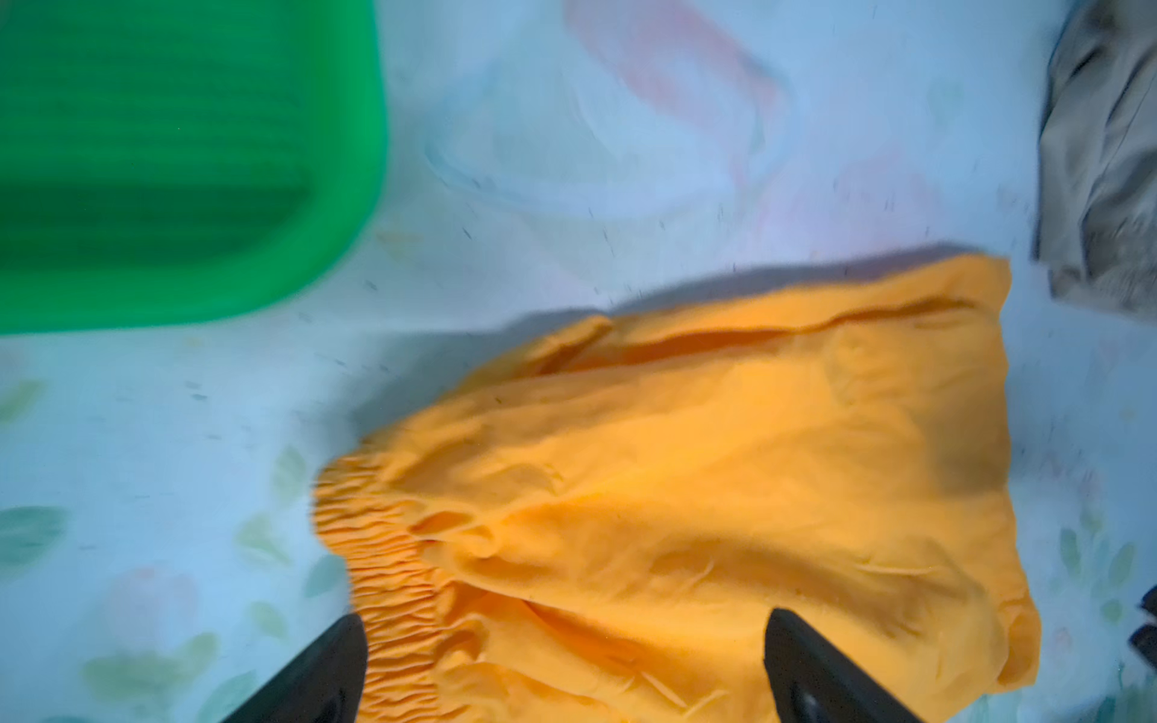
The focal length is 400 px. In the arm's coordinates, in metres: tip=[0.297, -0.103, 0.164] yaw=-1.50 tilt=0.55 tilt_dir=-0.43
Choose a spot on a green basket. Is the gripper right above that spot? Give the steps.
Green basket: pixel (194, 122)
Spot straight below the gripper: (498, 512)
Offset right in the picture ≈ -0.140 m
Offset up in the picture ≈ 0.178 m
Picture right, in the arm's axes = (cos(yaw), sin(yaw)) = (cos(-1.50), sin(-1.50)) = (0.071, -0.997)
Picture up, in the arm's axes = (-sin(yaw), cos(yaw)) = (0.997, 0.071)
Move = offset right × picture right + offset up × picture up = -0.140 × (0.071, -0.997) + 0.178 × (0.997, 0.071) = (0.168, 0.152) m
Goal = tip + move = (0.297, -0.103) + (0.168, 0.152) = (0.465, 0.049) m
Distance to move = √(0.168² + 0.152²) = 0.227 m
Lined up (within 0.02 m)? 0.227 ≥ 0.02, so no
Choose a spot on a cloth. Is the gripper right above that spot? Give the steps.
Cloth: pixel (681, 470)
Spot straight below the gripper: (498, 512)
Offset right in the picture ≈ 0.111 m
Offset up in the picture ≈ 0.010 m
Picture right, in the arm's axes = (cos(yaw), sin(yaw)) = (cos(-1.50), sin(-1.50)) = (0.071, -0.997)
Picture up, in the arm's axes = (-sin(yaw), cos(yaw)) = (0.997, 0.071)
Move = offset right × picture right + offset up × picture up = 0.111 × (0.071, -0.997) + 0.010 × (0.997, 0.071) = (0.018, -0.110) m
Goal = tip + move = (0.297, -0.103) + (0.018, -0.110) = (0.315, -0.213) m
Distance to move = √(0.018² + (-0.110)²) = 0.111 m
Lined up (within 0.02 m)? 0.111 ≥ 0.02, so no
